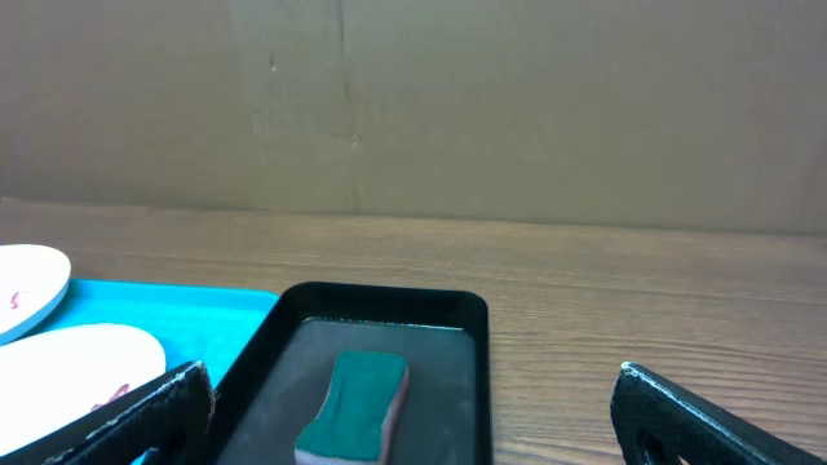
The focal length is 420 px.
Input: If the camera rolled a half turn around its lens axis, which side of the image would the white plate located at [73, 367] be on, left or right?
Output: right
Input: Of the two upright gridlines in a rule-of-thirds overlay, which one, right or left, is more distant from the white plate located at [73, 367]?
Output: right
